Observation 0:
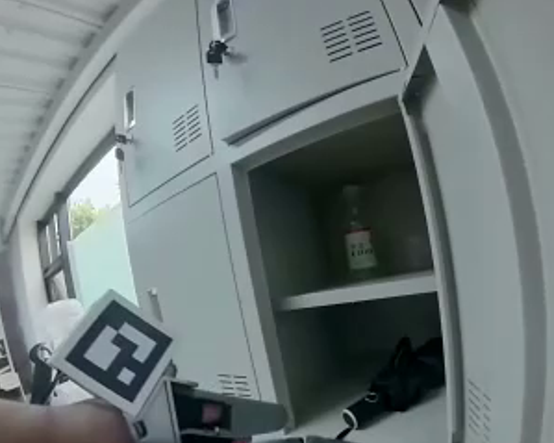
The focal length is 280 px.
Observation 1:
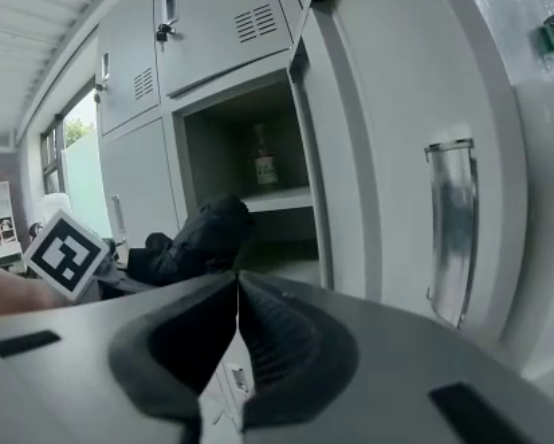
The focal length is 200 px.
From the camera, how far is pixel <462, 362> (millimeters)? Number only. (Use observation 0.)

231

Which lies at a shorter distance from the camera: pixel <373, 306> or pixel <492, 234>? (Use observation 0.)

pixel <492, 234>

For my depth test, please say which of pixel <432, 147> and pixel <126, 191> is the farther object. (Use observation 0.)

pixel <126, 191>

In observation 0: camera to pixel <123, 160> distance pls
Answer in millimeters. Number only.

556

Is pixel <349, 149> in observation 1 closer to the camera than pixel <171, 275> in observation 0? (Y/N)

Y

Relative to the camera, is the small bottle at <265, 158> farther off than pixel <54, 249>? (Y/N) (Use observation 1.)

Y

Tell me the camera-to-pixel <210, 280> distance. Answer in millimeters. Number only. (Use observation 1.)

97

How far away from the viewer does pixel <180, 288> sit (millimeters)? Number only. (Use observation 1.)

85

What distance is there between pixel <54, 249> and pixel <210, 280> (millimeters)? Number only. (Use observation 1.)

166

